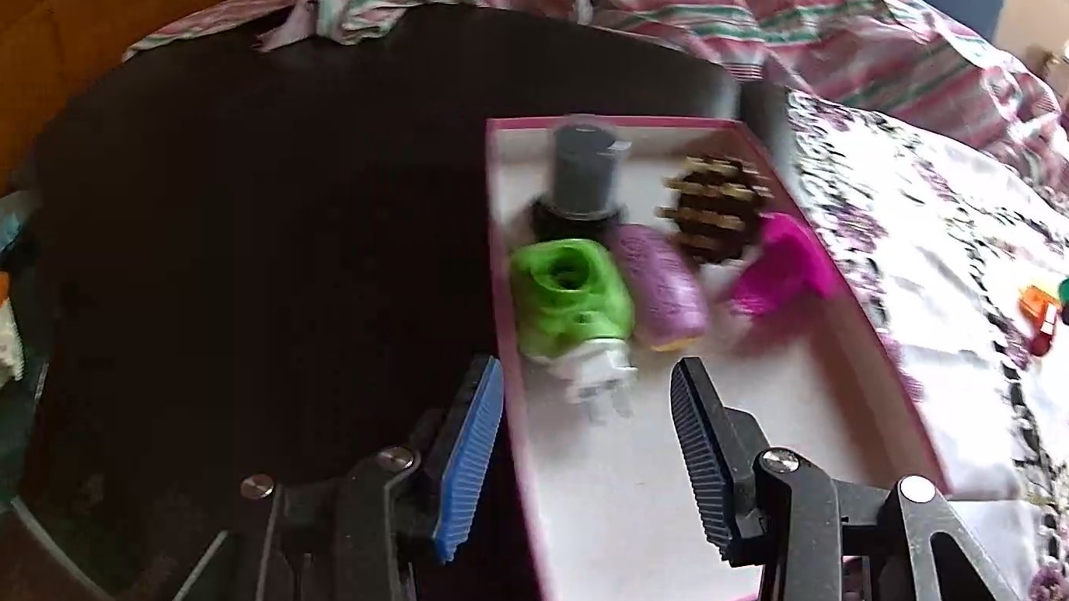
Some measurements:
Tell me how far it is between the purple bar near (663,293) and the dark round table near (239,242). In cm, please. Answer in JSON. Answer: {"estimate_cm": 26.7}
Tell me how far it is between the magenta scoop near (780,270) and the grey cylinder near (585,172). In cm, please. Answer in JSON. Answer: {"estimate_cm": 11.7}
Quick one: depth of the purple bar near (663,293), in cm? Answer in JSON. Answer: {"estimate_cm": 22.8}
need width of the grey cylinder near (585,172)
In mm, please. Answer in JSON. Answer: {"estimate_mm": 36}
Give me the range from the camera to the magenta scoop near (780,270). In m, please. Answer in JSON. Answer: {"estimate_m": 0.243}
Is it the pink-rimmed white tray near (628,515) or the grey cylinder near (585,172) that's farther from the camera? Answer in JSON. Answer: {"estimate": "grey cylinder"}
